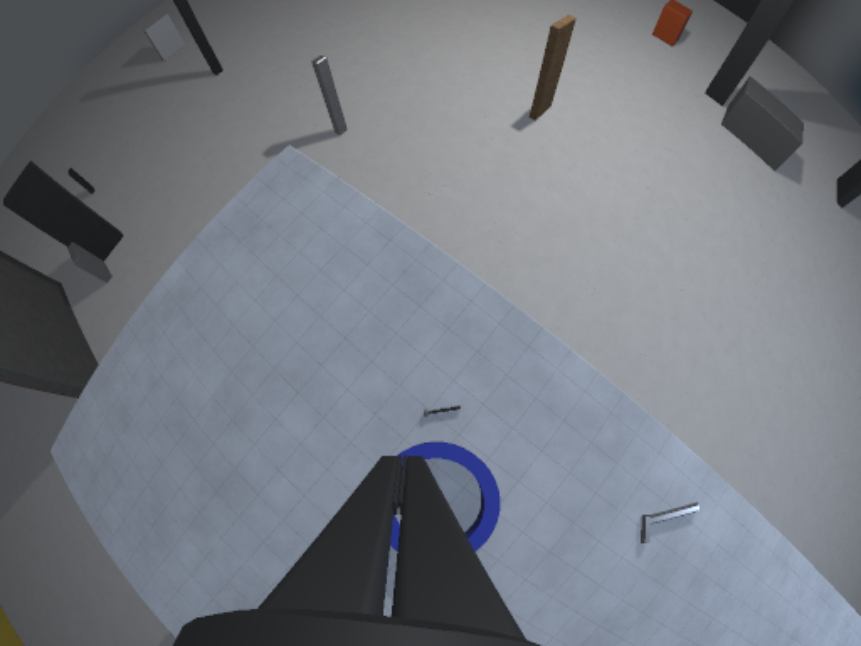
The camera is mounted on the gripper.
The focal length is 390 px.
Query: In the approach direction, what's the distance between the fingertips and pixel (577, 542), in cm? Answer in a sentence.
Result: Looking down the gripper's axis, the fingertips are behind pixel (577, 542) by 11.1 centimeters.
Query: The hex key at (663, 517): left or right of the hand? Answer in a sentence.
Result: Compared with the jaws, the hex key at (663, 517) is off to the right.
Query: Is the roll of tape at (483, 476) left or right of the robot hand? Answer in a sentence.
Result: Relative to the end effector, the roll of tape at (483, 476) falls on the right.
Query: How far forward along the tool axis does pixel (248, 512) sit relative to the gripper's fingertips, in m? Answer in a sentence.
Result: The approach depth from the fingertips to pixel (248, 512) is about 0.130 meters.
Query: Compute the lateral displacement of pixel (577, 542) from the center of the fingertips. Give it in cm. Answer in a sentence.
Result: To be in line with pixel (577, 542), the fingertips should slide 13.9 centimeters right.
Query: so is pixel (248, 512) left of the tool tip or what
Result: yes
